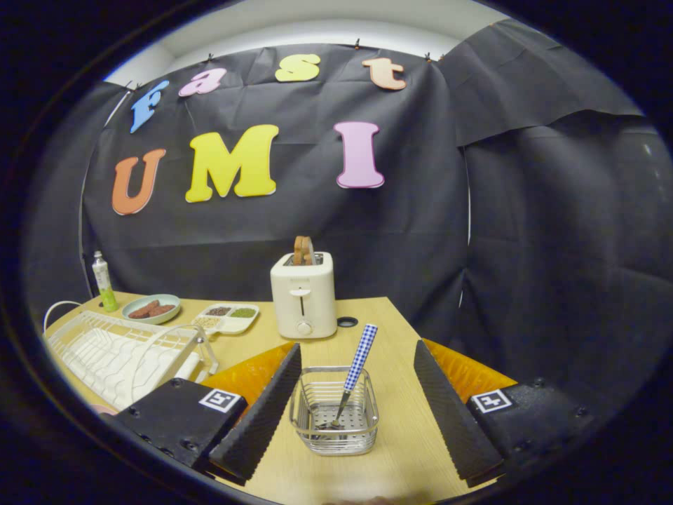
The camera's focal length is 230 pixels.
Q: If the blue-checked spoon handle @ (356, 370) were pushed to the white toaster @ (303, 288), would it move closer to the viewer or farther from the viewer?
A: farther
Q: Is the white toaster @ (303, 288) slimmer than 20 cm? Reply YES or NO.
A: YES
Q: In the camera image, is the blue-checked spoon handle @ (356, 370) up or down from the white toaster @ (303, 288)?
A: down
